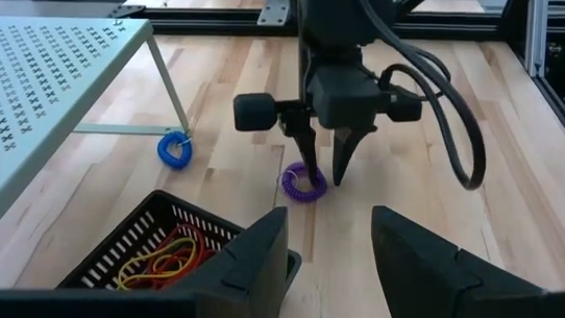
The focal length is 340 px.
depth check: pixel x=398, y=13 beyond pixel x=63, y=153? (yes/no)
Yes
Can you tell me which is farther away, pixel x=248, y=279 or pixel x=178, y=228?
Pixel x=178, y=228 is the farther one.
How far back from the lens is pixel x=416, y=104 (inches)?
Close to 12.9 inches.
Find the distance between pixel x=531, y=195 and the camera. Measure in inches.
About 13.7 inches from the camera.
Tell me the distance from the camera to pixel x=489, y=75. Measure in inches.
Depth: 19.9 inches.
